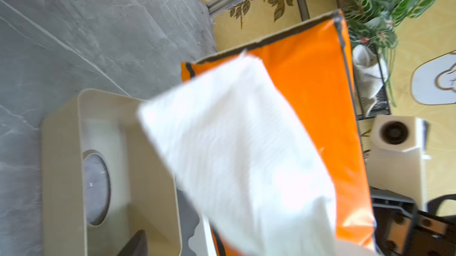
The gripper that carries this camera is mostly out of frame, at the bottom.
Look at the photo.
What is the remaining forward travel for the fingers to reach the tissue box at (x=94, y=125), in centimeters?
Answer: About 18.7cm
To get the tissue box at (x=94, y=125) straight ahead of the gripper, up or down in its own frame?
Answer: Down
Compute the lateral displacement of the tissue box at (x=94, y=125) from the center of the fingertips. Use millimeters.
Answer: Left by 155mm
